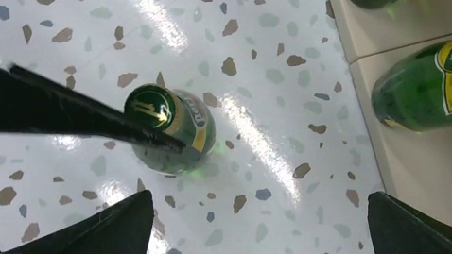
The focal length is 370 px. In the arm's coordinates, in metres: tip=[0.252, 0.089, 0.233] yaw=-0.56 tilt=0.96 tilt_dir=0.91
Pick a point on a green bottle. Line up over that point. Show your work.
Green bottle: pixel (174, 111)
Spot straight below the gripper: (228, 189)
Error right in the picture ≈ -0.038 m
Error up in the picture ≈ 0.042 m
Picture right, in the arm's axes = (cos(yaw), sin(yaw)) = (cos(-0.56), sin(-0.56)) = (0.847, -0.531)
Picture up, in the arm's axes = (-sin(yaw), cos(yaw)) = (0.531, 0.847)
Move = error right × picture right + error up × picture up = -0.038 × (0.847, -0.531) + 0.042 × (0.531, 0.847) = (-0.010, 0.056) m
New position = tip + move = (0.252, 0.089) + (-0.010, 0.056) = (0.242, 0.145) m
Distance to move = √((-0.010)² + 0.056²) = 0.057 m
Lined up before moving (within 0.02 m)? 0.057 ≥ 0.02, so no
